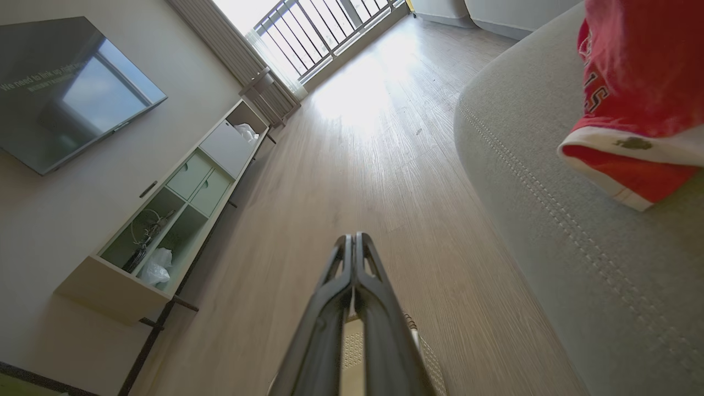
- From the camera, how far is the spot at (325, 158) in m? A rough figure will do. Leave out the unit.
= 1.6
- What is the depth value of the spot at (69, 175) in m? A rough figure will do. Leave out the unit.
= 1.4
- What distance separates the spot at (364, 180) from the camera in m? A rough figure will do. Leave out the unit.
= 1.1
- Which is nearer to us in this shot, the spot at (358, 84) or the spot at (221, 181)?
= spot at (221, 181)
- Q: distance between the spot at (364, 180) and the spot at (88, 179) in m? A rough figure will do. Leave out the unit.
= 1.5
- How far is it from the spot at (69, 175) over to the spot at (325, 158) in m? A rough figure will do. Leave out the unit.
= 1.3
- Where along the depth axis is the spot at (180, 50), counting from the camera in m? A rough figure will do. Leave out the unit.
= 2.5
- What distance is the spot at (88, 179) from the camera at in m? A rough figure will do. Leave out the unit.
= 1.4
